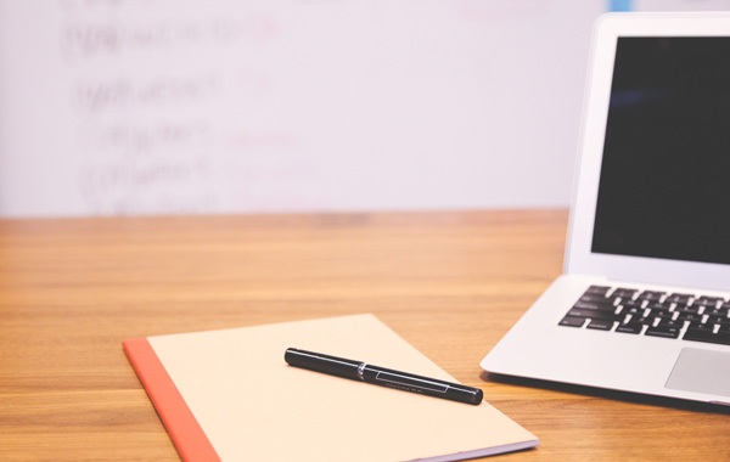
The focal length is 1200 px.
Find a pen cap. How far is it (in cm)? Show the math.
Pixel: (323, 362)
Edge pixels: (284, 354), (357, 371)
Apparent size = √((357 - 284)² + (371 - 354)²) = 75 px
True size ≈ 4.9 cm
Depth = focal length · true size / apparent size = 1200 · 4.9 / 75 = 78.4 cm
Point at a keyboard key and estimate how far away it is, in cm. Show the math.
Pixel: (594, 314)
Edge pixels: (568, 311), (621, 316)
Apparent size = √((621 - 568)² + (316 - 311)²) = 53 px
True size ≈ 3.8 cm
Depth = focal length · true size / apparent size = 1200 · 3.8 / 53 = 86.0 cm
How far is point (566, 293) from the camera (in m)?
0.93
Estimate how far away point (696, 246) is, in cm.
91.4
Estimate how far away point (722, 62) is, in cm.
91.9
